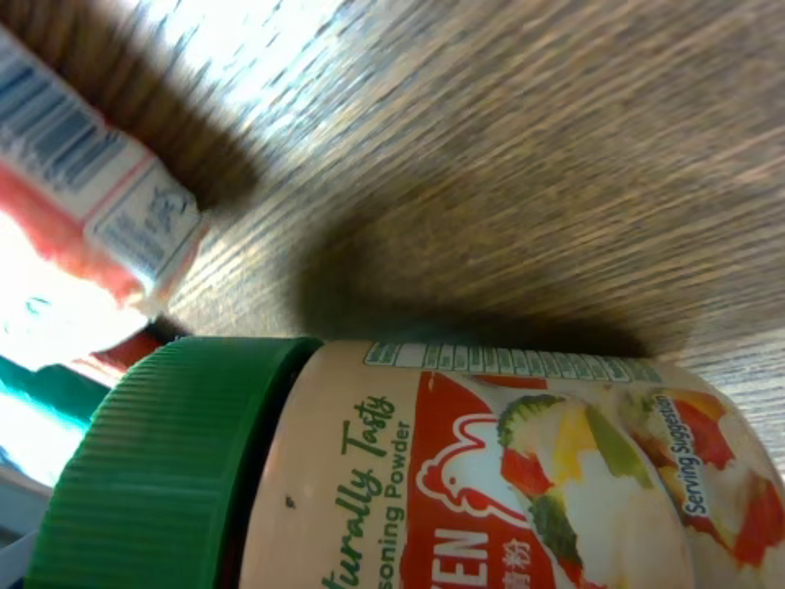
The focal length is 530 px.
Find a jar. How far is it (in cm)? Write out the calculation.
Pixel: (293, 463)
Edge pixels: (70, 461), (771, 467)
Size in the image = √((771 − 70)² + (467 − 461)²) = 701 px
Actual size ≈ 8.7 cm
Distance = focal length × actual size / size in the image = 530 × 8.7 / 701 = 6.6 cm
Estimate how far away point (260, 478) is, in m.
0.061
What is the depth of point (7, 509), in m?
0.387
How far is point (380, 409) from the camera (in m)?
0.067
